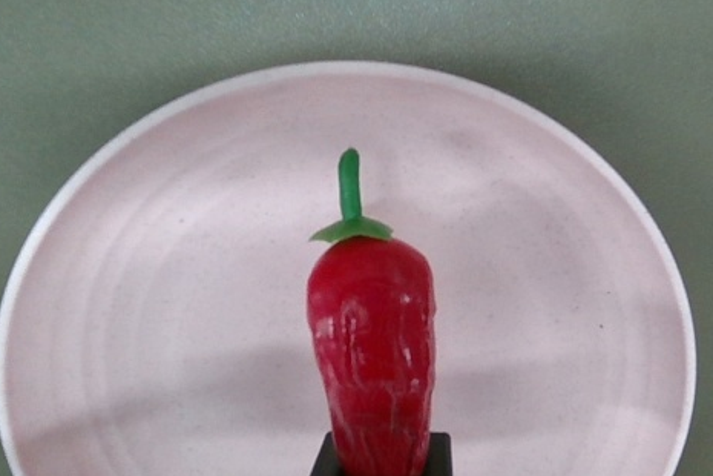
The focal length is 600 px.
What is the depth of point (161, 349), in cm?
17.4
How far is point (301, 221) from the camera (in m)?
0.165
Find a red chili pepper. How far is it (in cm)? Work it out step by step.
Location: (374, 352)
Edge pixels: (322, 377), (434, 377)
Size in pixels = 434 - 322 = 112 px
Real size ≈ 2.5 cm
Depth = focal length * real size / size in pixels = 600 * 2.5 / 112 = 13.4 cm
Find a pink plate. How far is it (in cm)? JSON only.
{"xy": [160, 330], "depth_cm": 17.2}
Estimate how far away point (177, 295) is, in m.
0.169
